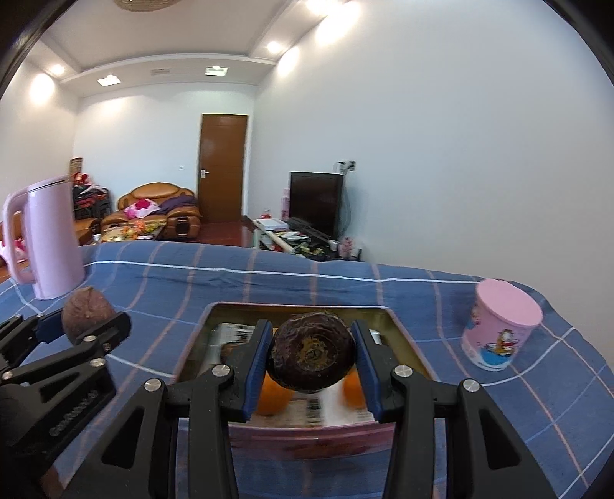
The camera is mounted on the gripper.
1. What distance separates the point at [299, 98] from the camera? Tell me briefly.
Close to 7.0ft.
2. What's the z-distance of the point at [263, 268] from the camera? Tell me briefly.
1.1ft.
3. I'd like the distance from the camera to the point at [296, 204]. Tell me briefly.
Around 6.6ft.
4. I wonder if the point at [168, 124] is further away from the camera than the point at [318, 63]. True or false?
True.
